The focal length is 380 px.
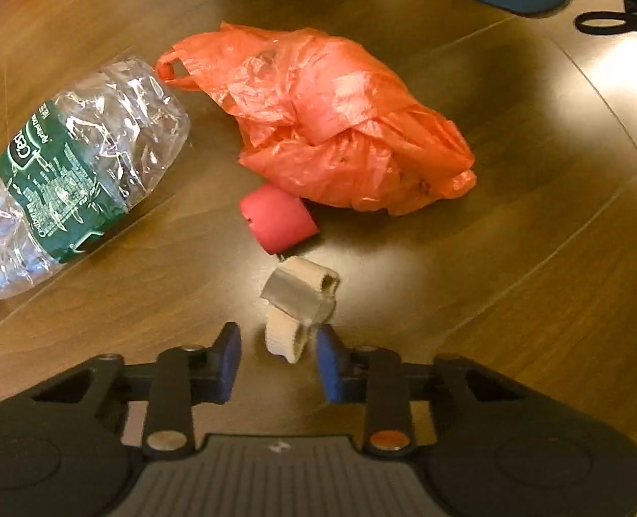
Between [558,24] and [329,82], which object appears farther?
[558,24]

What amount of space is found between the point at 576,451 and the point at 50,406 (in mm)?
105

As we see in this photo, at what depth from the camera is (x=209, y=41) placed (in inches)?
6.93

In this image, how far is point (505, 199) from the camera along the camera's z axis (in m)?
0.202

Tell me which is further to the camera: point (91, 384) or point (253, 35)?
point (253, 35)

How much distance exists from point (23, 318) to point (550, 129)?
1.303 feet

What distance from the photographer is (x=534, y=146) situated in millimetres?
204

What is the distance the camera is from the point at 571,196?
197 mm

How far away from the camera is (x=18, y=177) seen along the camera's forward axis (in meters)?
0.180

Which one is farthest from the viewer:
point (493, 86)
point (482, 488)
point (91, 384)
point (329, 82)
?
point (493, 86)

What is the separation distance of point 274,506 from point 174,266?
19.1 cm

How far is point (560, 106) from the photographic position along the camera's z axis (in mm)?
205

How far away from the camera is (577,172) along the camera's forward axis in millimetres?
199

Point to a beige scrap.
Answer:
(300, 310)

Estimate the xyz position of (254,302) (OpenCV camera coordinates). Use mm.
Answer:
(-36, 25, 211)

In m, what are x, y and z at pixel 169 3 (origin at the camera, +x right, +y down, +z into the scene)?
(-0.119, -0.211, 0.243)

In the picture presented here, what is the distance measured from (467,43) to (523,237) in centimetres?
13.7

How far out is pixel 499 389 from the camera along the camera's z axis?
0.083 m
